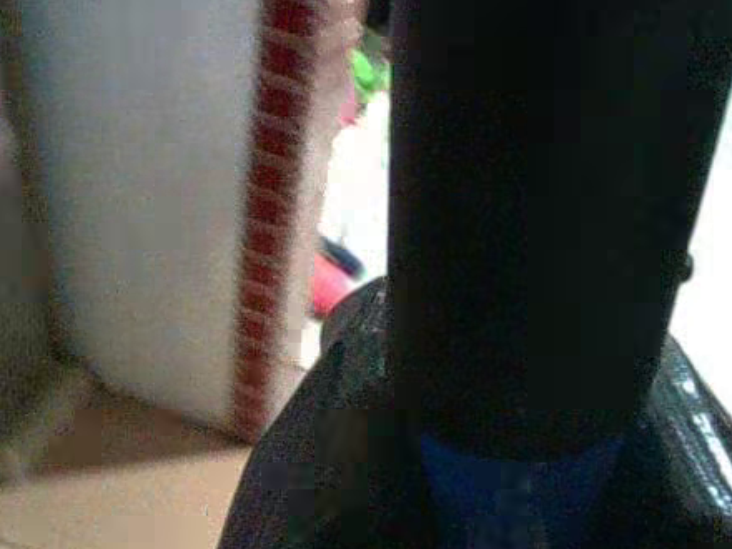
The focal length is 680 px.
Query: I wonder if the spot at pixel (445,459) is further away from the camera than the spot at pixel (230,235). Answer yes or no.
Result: no
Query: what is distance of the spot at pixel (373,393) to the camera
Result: 65 millimetres
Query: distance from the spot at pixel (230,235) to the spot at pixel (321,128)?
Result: 192 millimetres
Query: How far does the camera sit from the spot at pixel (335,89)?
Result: 887 millimetres
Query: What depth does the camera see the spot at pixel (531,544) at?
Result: 63 millimetres
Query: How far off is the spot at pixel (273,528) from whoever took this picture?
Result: 58 millimetres
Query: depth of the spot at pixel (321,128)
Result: 886 millimetres
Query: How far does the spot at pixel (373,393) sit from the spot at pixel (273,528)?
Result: 15 millimetres
